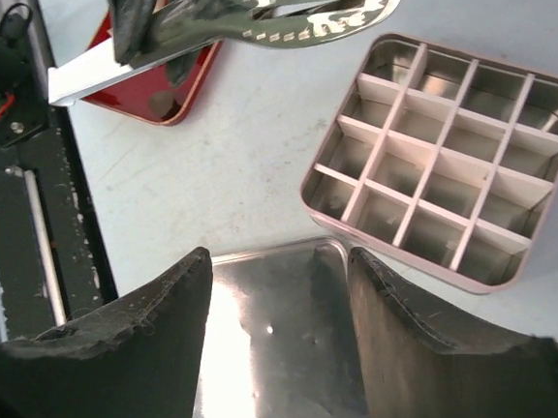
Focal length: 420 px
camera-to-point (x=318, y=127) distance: 17.0 inches.
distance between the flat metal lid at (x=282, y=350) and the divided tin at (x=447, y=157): 8.8 inches.
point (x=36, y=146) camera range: 20.3 inches.
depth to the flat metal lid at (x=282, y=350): 15.1 inches.
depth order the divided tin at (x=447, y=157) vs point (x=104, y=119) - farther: Point (x=104, y=119).
